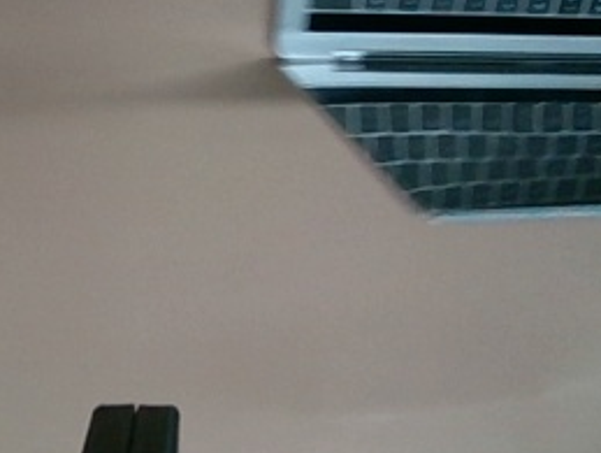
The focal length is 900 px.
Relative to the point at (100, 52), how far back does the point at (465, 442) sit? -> 9.2 inches farther.
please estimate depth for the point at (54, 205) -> Approximately 19.6 inches.
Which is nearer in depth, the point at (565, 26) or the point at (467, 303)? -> The nearer one is the point at (565, 26).
